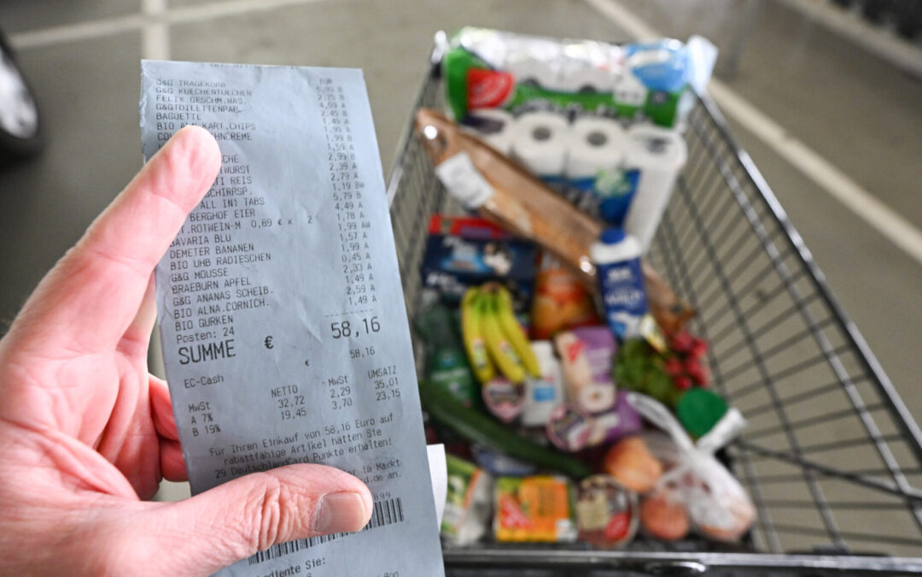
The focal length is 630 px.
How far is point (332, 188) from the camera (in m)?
0.472
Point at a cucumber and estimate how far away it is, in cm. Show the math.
Location: (495, 433)
Endpoints: (419, 396), (587, 475)
Apparent size = √((587 − 419)² + (475 − 396)²) = 186 px
True size ≈ 25.7 cm
Depth = focal length × true size / apparent size = 630 × 25.7 / 186 = 87.0 cm
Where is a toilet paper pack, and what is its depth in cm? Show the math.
Location: (572, 73)
Endpoints: (442, 70), (704, 79)
Apparent size = √((704 − 442)² + (79 − 70)²) = 262 px
True size ≈ 41.4 cm
Depth = focal length × true size / apparent size = 630 × 41.4 / 262 = 99.5 cm
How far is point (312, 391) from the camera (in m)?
0.459
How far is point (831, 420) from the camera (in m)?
1.144
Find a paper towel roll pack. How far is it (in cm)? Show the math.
Location: (592, 162)
Endpoints: (468, 114), (670, 191)
Apparent size = √((670 − 468)² + (191 − 114)²) = 216 px
True size ≈ 34.5 cm
Depth = focal length × true size / apparent size = 630 × 34.5 / 216 = 100.6 cm
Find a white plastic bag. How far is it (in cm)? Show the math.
Location: (700, 472)
Endpoints: (635, 392), (738, 537)
Apparent size = √((738 − 635)² + (537 − 392)²) = 178 px
True size ≈ 23.8 cm
Depth = focal length × true size / apparent size = 630 × 23.8 / 178 = 84.2 cm
